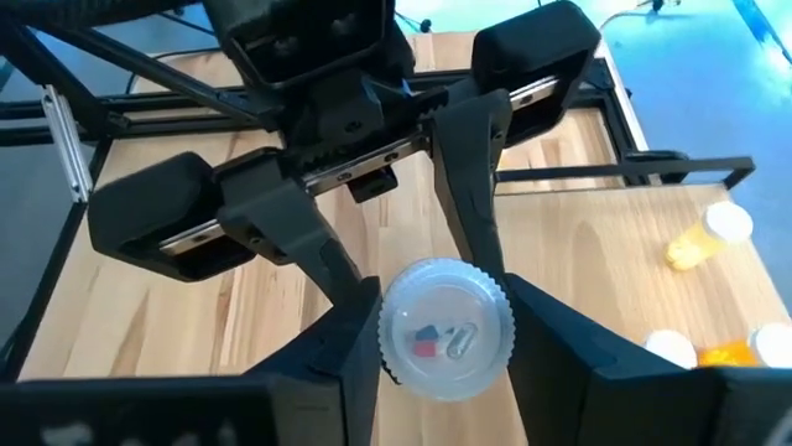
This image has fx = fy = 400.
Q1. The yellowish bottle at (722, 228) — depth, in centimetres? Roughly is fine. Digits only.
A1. 26

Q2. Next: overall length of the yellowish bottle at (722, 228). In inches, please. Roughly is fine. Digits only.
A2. 2

